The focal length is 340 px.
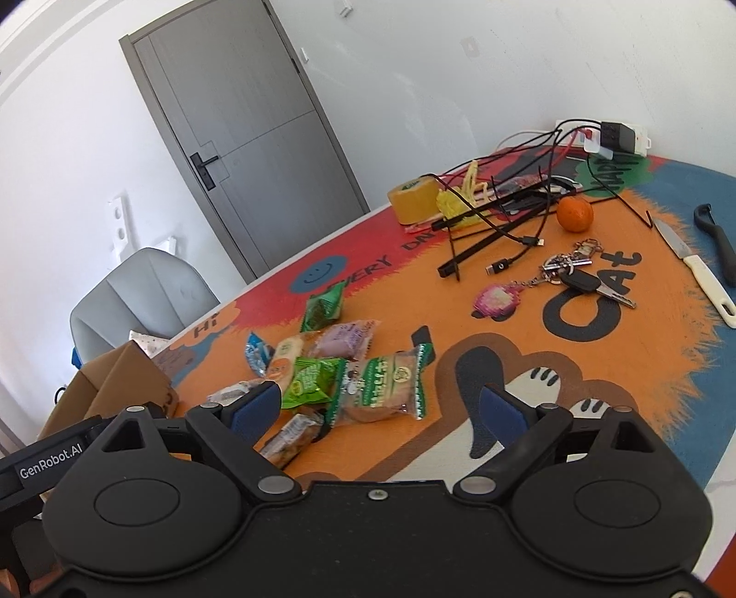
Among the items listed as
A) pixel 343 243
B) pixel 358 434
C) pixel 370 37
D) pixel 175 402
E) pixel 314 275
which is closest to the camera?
pixel 358 434

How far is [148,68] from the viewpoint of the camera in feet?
3.981

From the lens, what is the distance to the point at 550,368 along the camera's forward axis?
8.35 inches

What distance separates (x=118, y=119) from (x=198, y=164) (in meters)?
0.597

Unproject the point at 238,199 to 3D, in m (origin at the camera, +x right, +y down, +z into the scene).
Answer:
(-0.776, -0.577, 1.735)

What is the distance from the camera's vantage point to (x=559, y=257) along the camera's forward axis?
279 mm

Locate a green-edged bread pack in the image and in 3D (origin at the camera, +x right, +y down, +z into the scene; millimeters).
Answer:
(381, 389), at (2, 60, 236)

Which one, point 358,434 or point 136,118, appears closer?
point 358,434

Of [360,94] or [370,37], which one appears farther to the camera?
[360,94]

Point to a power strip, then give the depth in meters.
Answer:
[641,141], 0.378 meters

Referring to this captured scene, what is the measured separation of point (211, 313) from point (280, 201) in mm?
1438

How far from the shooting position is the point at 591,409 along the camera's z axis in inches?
6.85

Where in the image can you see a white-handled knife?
(696, 272)

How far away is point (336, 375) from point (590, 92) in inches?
24.90

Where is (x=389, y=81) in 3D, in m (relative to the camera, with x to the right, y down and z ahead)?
(0.038, -0.768, 1.009)

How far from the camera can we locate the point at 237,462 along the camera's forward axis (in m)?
0.062

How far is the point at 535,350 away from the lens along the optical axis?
23.0 cm

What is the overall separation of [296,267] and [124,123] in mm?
1706

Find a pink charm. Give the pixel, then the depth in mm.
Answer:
(498, 301), 287 mm

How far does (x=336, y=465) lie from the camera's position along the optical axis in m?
0.220

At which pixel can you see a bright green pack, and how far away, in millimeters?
[310,379], 264 millimeters

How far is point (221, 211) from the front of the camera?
1.718m
